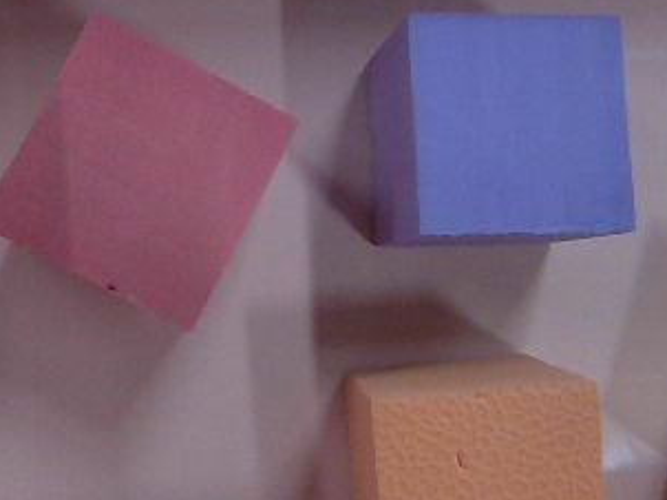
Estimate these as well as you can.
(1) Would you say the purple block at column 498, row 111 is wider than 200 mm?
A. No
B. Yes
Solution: A. No
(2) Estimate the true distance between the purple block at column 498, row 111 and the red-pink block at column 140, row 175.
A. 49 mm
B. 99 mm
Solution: B. 99 mm
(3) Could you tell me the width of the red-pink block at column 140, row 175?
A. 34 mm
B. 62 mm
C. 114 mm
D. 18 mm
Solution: B. 62 mm
